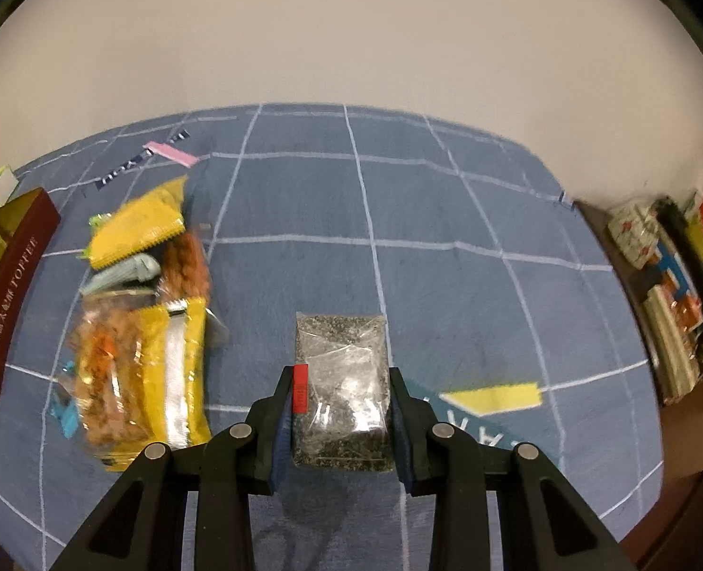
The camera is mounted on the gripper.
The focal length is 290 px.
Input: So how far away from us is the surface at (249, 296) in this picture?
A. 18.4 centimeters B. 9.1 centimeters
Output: A. 18.4 centimeters
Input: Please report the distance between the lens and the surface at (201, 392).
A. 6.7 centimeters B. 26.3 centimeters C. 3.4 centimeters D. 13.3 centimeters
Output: D. 13.3 centimeters
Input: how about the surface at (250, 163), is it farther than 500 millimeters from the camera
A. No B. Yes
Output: A. No
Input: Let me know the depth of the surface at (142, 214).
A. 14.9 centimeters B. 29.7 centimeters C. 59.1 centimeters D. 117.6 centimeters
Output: A. 14.9 centimeters
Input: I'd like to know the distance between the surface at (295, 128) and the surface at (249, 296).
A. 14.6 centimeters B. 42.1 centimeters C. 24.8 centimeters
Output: C. 24.8 centimeters
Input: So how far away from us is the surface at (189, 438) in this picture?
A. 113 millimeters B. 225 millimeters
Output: A. 113 millimeters
